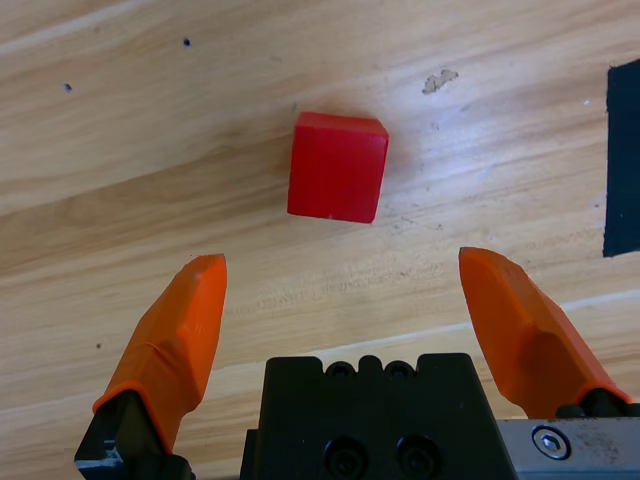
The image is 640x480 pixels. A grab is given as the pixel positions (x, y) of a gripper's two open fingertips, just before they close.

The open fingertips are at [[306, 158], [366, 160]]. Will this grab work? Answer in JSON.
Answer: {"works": false, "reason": "too_narrow"}

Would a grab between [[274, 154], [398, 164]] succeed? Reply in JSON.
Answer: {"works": true}

